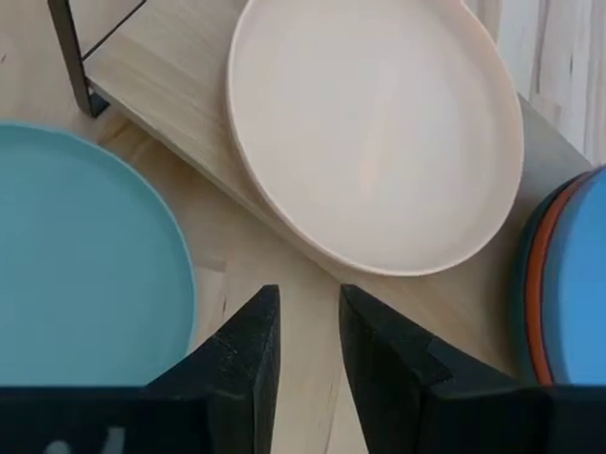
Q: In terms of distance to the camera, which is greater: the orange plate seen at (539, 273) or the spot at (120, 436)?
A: The orange plate seen at (539, 273), it's more distant.
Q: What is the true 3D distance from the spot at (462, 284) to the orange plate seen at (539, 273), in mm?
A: They're about 45 millimeters apart.
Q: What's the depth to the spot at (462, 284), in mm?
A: Depth: 265 millimeters.
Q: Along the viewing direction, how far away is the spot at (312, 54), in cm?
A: 24.9 centimeters.
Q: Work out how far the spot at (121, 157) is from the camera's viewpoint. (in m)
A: The spot at (121, 157) sits about 0.234 meters away.
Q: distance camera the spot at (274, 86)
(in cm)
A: That's 23.5 centimeters.
